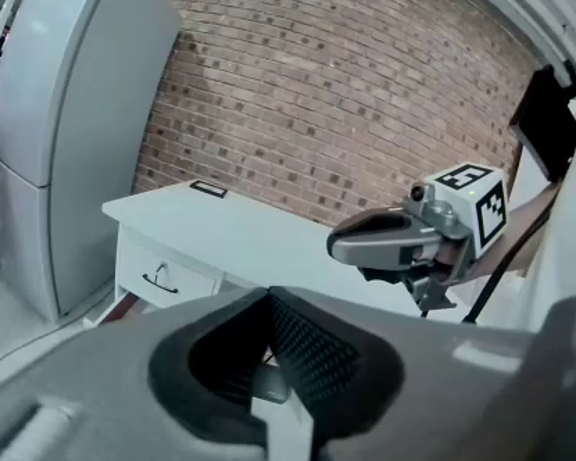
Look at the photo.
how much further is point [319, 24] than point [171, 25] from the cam Around 137 mm deeper.
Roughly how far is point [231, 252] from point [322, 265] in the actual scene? Around 292 mm.
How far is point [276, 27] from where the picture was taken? I'd say 720 mm.
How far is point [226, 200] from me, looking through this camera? Roughly 865 mm from the viewpoint.
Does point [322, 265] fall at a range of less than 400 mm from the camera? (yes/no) no
